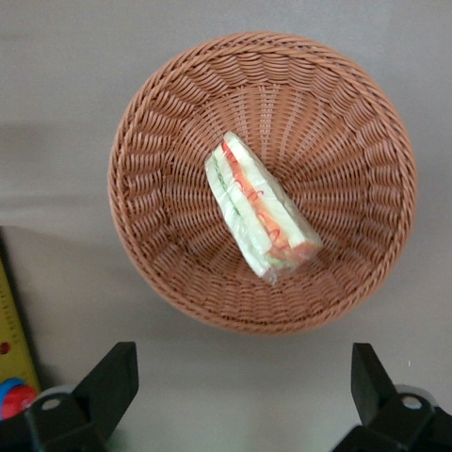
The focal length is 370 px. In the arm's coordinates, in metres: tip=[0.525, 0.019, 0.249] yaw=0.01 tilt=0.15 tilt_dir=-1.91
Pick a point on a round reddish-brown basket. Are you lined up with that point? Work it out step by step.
Round reddish-brown basket: pixel (327, 132)
Going straight down, the gripper lands at: (266, 249)
Error right in the image: about 0.055 m
Error up in the image: about 0.081 m
Image right, in the arm's axes = (cos(yaw), sin(yaw)) = (cos(0.01), sin(0.01)) = (1.000, 0.010)
Image up, in the arm's axes = (-sin(yaw), cos(yaw)) = (-0.010, 1.000)
Move = error right * image right + error up * image up = 0.055 * (1.000, 0.010) + 0.081 * (-0.010, 1.000) = (0.054, 0.082) m
New position = tip + move = (0.525, 0.019) + (0.054, 0.082) = (0.579, 0.101) m
Length of the move = sqrt(0.054^2 + 0.082^2) = 0.098 m
Lined up (within 0.02 m)? 0.098 >= 0.02, so no
